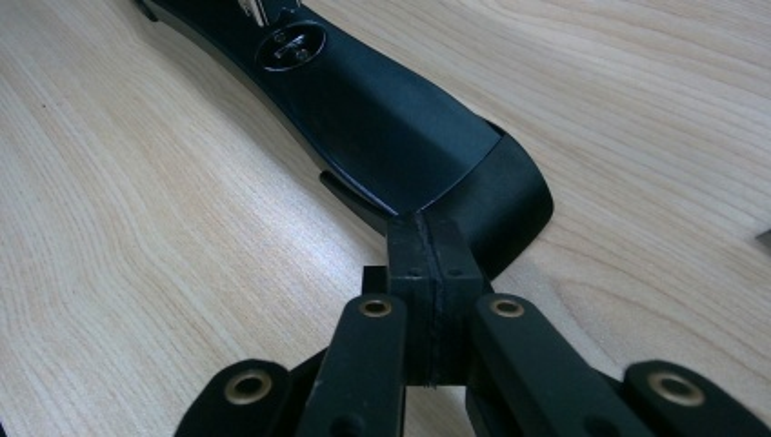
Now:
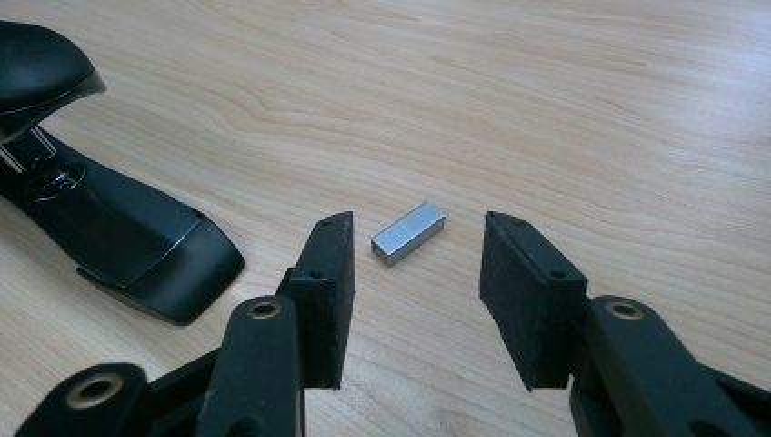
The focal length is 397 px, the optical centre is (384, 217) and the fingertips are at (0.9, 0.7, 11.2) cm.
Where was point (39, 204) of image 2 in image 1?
[270, 75]
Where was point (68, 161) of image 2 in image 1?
[302, 20]
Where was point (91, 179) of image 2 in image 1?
[333, 50]
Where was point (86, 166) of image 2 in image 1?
[325, 30]
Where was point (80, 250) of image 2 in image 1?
[331, 148]
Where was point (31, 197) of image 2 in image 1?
[261, 62]
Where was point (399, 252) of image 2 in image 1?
out of view
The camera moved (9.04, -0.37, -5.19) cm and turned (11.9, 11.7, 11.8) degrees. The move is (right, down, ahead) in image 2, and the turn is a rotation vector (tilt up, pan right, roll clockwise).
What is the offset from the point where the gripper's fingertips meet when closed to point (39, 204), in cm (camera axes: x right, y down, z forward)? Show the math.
Match in image 1: (270, 75)
Lens distortion: small
Without the rotation = (270, 75) rotated by (-11.9, -11.7, -11.8) degrees = (163, 189)
Disparity in x = 163 - 39 = 124 px
Pixels from centre = 163 - 384 = -221 px
Depth = (focal length * move right - pixels from centre * move ahead) / disparity = (397 * 9.04 - (-221) * (-5.19)) / 124 = (3588.88 - 1146.99) / 124 = 2441.89 / 124 = 19.7 cm
Right of the camera ~ -17.4 cm
Down from the camera ~ -0.7 cm
Offset = (right, down, depth) - fingertips = (-17.4, -0.7, 19.7) - (0.9, 0.7, 11.2) = (-18.3, -1.4, 8.5) cm
If I closed now, would that point be between the fingertips? no
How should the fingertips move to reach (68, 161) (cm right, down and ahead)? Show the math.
Match in image 1: (302, 20)
Lens distortion: small
Without the rotation = (302, 20) rotated by (-11.9, -11.7, -11.8) degrees = (191, 132)
Disparity in x = 191 - 68 = 123 px
Pixels from centre = 191 - 384 = -193 px
Depth = (focal length * move right - pixels from centre * move ahead) / disparity = (397 * 9.04 - (-193) * (-5.19)) / 123 = (3588.88 - 1001.67) / 123 = 2587.21 / 123 = 21.0 cm
Right of the camera ~ -16.9 cm
Down from the camera ~ -3.1 cm
Offset = (right, down, depth) - fingertips = (-16.9, -3.1, 21.0) - (0.9, 0.7, 11.2) = (-17.8, -3.8, 9.8) cm
If I closed now, would that point be between the fingertips? no
